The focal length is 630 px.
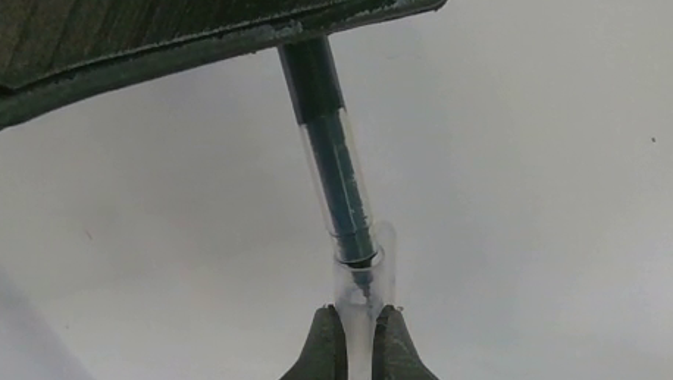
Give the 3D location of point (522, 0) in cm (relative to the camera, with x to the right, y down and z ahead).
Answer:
(7.4, -7.4, 25.2)

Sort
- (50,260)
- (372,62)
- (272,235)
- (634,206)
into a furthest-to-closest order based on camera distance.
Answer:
(50,260) > (272,235) > (372,62) > (634,206)

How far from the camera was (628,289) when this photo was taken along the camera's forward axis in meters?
0.29

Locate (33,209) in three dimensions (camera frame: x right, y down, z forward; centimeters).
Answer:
(-25.1, 1.7, 53.6)

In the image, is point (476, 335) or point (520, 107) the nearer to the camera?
point (520, 107)

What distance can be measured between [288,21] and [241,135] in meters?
0.27

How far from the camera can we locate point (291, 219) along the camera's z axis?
15.17 inches

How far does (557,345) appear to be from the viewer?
13.07 inches

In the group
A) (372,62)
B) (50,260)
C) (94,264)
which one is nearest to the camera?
(372,62)

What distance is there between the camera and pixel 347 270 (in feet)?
0.44

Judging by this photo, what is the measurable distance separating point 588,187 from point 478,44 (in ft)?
0.26

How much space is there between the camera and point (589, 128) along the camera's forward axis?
26.3 cm

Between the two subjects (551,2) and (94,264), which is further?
(94,264)

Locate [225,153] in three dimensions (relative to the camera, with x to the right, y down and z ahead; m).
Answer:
(-0.066, -0.021, 0.384)

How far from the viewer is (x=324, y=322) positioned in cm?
12.9

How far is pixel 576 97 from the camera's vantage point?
0.26 metres

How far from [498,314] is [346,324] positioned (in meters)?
0.24

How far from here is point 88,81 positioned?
98mm

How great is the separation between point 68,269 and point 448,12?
433 millimetres

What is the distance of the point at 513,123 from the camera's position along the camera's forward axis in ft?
0.92

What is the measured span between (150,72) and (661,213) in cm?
23.7

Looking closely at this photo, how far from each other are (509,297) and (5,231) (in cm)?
46.8
